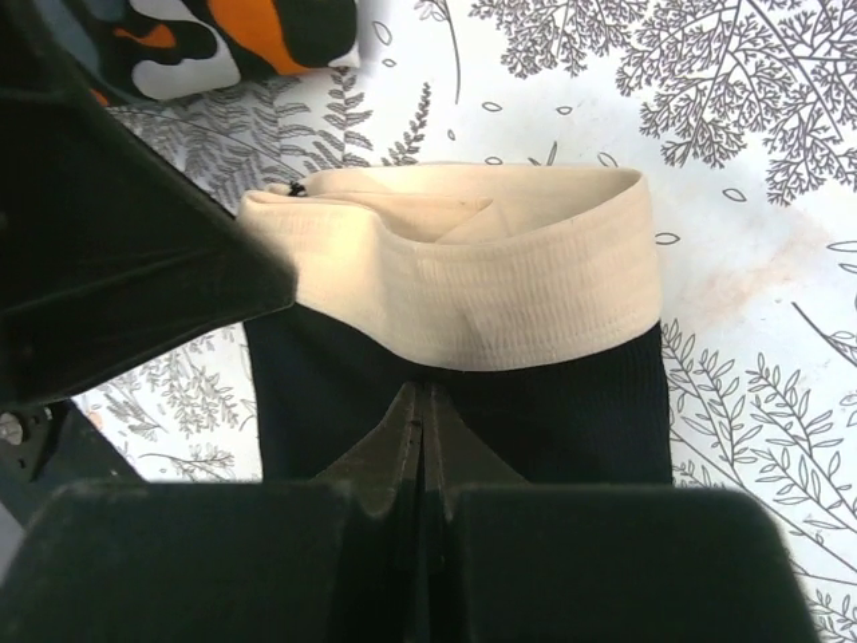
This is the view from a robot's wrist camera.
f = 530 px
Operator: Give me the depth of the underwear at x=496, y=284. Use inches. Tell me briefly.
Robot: 4.8in.
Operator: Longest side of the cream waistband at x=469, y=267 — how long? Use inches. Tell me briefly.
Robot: Somewhere around 4.0in.
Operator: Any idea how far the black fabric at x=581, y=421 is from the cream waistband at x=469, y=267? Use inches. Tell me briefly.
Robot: approx 2.3in
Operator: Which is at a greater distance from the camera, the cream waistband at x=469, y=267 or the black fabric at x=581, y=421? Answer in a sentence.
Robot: The black fabric is further.
